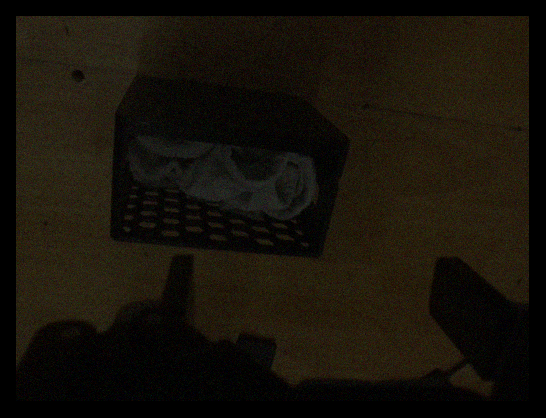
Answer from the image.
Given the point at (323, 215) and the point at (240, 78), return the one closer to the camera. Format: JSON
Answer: {"answer": "point at (323, 215)"}
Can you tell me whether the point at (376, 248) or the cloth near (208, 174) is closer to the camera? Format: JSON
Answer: {"answer": "cloth near (208, 174)"}
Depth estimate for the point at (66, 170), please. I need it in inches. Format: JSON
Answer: {"answer_in": 15.4}
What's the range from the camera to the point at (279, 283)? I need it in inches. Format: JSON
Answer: {"answer_in": 18.8}
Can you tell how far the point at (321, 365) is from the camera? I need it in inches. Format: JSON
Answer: {"answer_in": 20.9}
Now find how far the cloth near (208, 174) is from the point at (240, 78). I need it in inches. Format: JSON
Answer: {"answer_in": 4.5}
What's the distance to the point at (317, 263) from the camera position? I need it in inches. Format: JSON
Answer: {"answer_in": 18.6}
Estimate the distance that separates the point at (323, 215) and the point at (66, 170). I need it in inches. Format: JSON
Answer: {"answer_in": 9.0}
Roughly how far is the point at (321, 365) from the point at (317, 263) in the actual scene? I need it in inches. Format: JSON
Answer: {"answer_in": 5.2}
